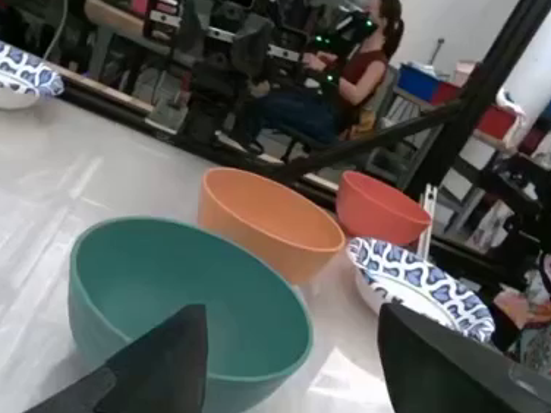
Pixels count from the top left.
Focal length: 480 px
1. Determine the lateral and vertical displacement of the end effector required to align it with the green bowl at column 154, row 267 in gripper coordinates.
To line the gripper up with the green bowl at column 154, row 267 in its own frame, it should move 84 millimeters to the left and 87 millimeters down.
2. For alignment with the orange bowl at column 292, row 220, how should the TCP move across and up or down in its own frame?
Go 38 millimeters to the right and 105 millimeters down.
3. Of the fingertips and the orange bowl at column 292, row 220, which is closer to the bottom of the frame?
The fingertips are nearer the bottom of the frame than the orange bowl at column 292, row 220.
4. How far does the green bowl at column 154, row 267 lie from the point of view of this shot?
366 millimeters or so.
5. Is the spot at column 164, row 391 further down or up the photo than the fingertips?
The spot at column 164, row 391 is further down in the photo.
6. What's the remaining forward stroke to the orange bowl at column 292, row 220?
421 millimeters or so.
